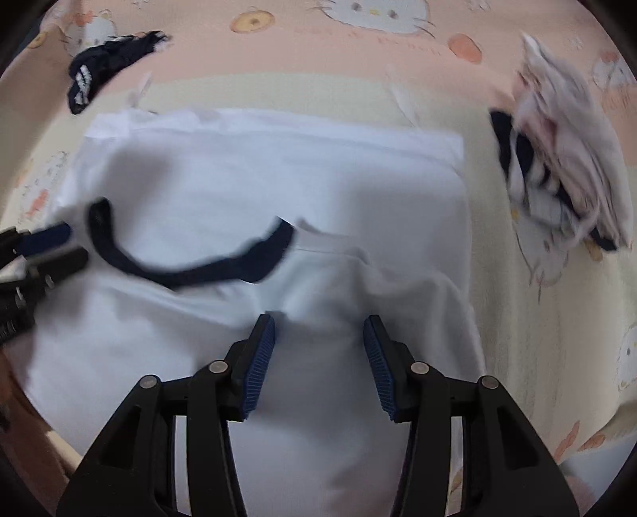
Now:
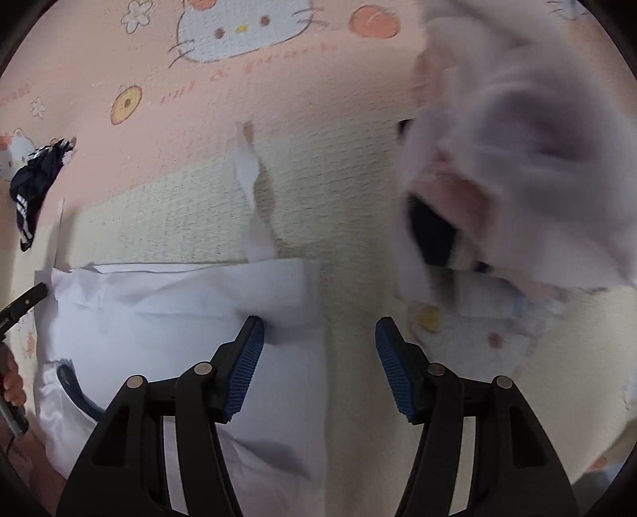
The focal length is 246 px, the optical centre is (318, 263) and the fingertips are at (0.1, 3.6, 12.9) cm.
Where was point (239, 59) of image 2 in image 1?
[369, 31]
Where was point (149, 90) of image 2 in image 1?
[283, 20]
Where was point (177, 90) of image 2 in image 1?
[313, 30]
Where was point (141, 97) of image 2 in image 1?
[273, 21]
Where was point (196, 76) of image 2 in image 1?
[331, 27]
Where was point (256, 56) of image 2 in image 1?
[383, 35]
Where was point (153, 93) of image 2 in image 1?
[287, 23]
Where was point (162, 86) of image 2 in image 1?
[297, 21]
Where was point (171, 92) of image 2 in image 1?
[306, 29]
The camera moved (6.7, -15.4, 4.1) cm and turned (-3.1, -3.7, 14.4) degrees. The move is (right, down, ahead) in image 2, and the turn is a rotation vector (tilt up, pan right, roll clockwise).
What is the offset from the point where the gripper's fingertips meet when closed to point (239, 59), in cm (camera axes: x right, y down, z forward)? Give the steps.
Match in image 1: (369, 31)
Lens distortion: too large to triangulate
Depth by eye ≈ 13.6 cm
Right of the camera ≈ -6.2 cm
Down from the camera ≈ -16.1 cm
Offset = (right, down, depth) − fingertips = (-6.2, -16.1, 13.6) − (0.1, 3.6, 12.9) = (-6.3, -19.7, 0.7) cm
Would closing now pinch that exact spot? no
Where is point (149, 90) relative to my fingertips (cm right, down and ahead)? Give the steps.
Match in image 1: (283, 20)
Lens distortion: too large to triangulate
Depth by eye ≈ 13.7 cm
Right of the camera ≈ -15.0 cm
Down from the camera ≈ -15.4 cm
Offset = (right, down, depth) − fingertips = (-15.0, -15.4, 13.7) − (0.1, 3.6, 12.9) = (-15.1, -19.0, 0.8) cm
Would closing now pinch that exact spot? no
